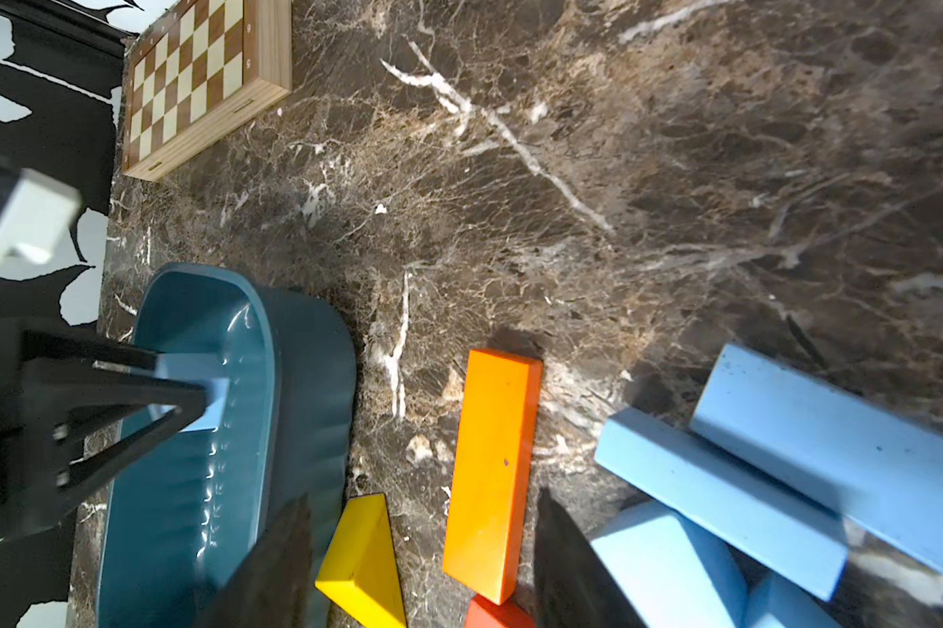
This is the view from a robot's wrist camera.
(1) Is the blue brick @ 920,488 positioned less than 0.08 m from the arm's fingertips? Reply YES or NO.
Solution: NO
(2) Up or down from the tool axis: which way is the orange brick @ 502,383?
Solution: down
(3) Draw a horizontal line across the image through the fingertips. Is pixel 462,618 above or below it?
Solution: below
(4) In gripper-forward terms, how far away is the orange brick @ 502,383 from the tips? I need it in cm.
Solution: 8.4 cm
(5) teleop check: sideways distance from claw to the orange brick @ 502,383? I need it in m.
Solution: 0.034 m right
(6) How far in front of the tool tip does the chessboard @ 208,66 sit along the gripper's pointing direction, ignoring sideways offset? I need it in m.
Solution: 0.316 m
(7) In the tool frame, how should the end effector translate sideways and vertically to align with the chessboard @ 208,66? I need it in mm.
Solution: 167 mm left; 50 mm up
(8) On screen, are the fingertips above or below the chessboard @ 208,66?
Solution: below
